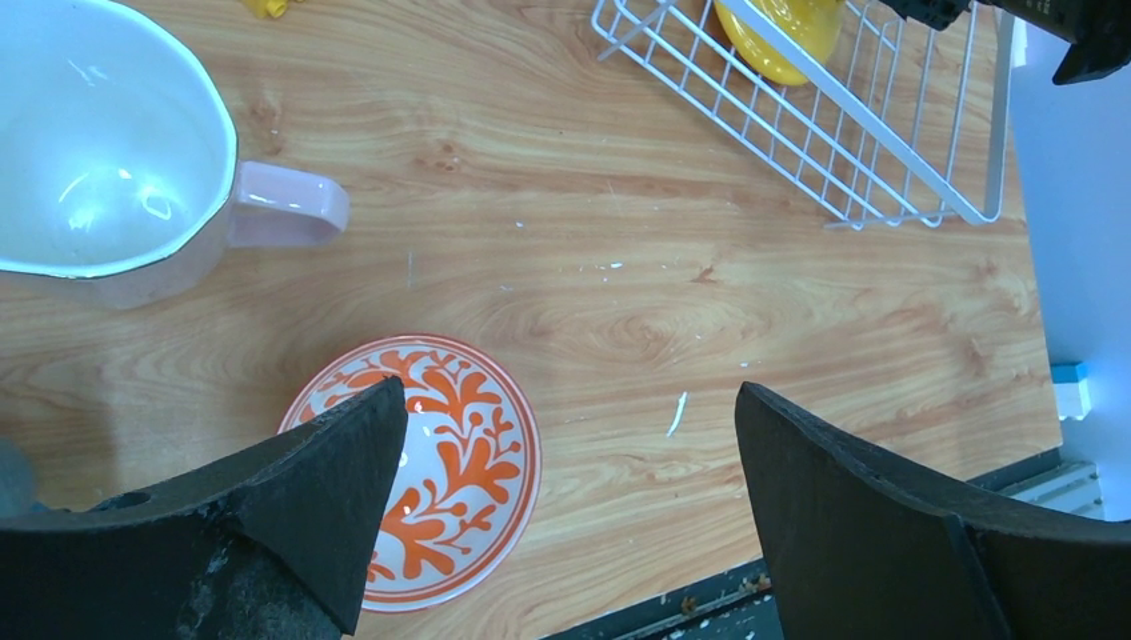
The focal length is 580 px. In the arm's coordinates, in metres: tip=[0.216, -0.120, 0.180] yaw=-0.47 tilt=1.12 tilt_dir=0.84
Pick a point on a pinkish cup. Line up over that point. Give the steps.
Pinkish cup: pixel (108, 160)
Where the gripper would land: (423, 404)
Gap right in the image ≈ -0.137 m
Gap up in the image ≈ 0.097 m
Image right, in the arm's axes = (cos(yaw), sin(yaw)) = (cos(-0.47), sin(-0.47)) = (0.892, -0.453)
Image up, in the arm's axes = (-sin(yaw), cos(yaw)) = (0.453, 0.892)
Move = gap right * image right + gap up * image up = -0.137 * (0.892, -0.453) + 0.097 * (0.453, 0.892) = (-0.078, 0.149) m
Target = tip + move = (0.216, -0.120) + (-0.078, 0.149) = (0.138, 0.029) m
Length of the move = sqrt((-0.078)^2 + 0.149^2) = 0.168 m
Already lined up (within 0.02 m)? 0.168 >= 0.02, so no
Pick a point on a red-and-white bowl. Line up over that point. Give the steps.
Red-and-white bowl: pixel (454, 454)
Where the gripper would land: (423, 404)
Gap right in the image ≈ 0.017 m
Gap up in the image ≈ -0.025 m
Image right, in the arm's axes = (cos(yaw), sin(yaw)) = (cos(-0.47), sin(-0.47)) = (0.892, -0.453)
Image up, in the arm's axes = (-sin(yaw), cos(yaw)) = (0.453, 0.892)
Move = gap right * image right + gap up * image up = 0.017 * (0.892, -0.453) + (-0.025) * (0.453, 0.892) = (0.004, -0.030) m
Target = tip + move = (0.216, -0.120) + (0.004, -0.030) = (0.220, -0.150) m
Length of the move = sqrt(0.004^2 + (-0.030)^2) = 0.030 m
Already lined up (within 0.02 m)? 0.030 >= 0.02, so no
